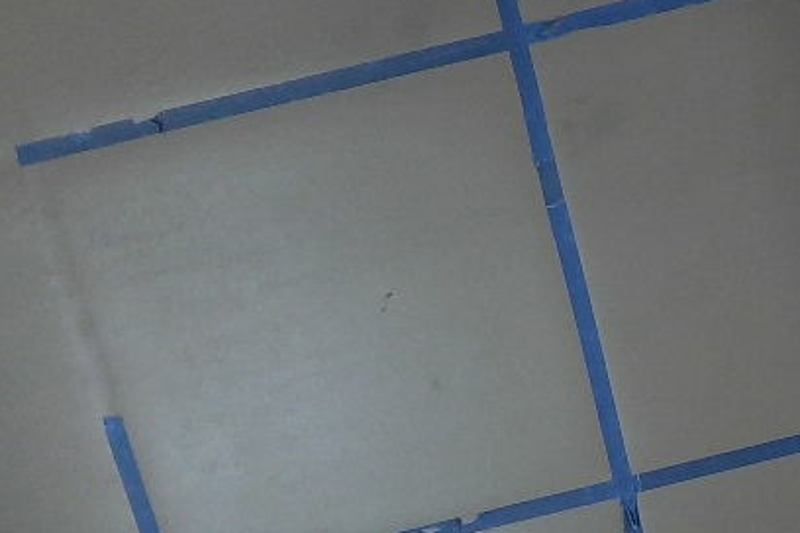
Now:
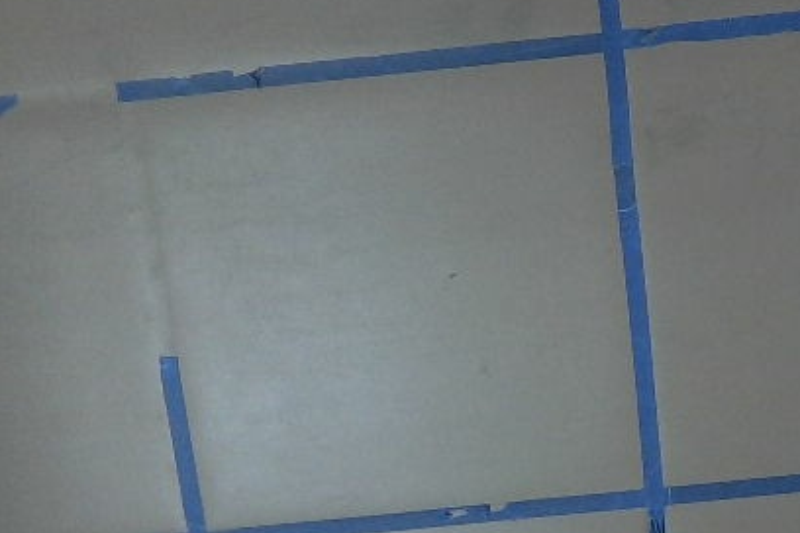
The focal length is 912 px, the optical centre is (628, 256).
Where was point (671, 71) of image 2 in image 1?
[579, 60]
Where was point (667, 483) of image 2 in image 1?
[635, 470]
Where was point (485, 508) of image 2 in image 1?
[456, 522]
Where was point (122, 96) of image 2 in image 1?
[24, 160]
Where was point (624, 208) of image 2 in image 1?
[552, 204]
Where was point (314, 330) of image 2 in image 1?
[257, 369]
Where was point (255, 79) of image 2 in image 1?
[158, 124]
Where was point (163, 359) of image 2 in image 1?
[107, 420]
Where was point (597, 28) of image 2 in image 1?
[497, 26]
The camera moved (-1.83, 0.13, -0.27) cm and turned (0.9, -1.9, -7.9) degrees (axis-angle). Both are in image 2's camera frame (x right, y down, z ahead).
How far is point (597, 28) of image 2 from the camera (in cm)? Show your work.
In image 1: (497, 26)
Lens distortion: small
Without the rotation = (497, 26) rotated by (-0.9, 1.9, 7.9) degrees = (560, 28)
Disparity in x = 560 - 597 = -37 px
Pixels from centre = 560 - 628 = -68 px
Depth = (focal length * move right - pixels from centre * move ahead) / disparity = (912 * (-1.83) - (-68) * (-0.27)) / (-37) = (-1668.96 - 18.36) / (-37) = -1687.32 / (-37) = 45.6 cm
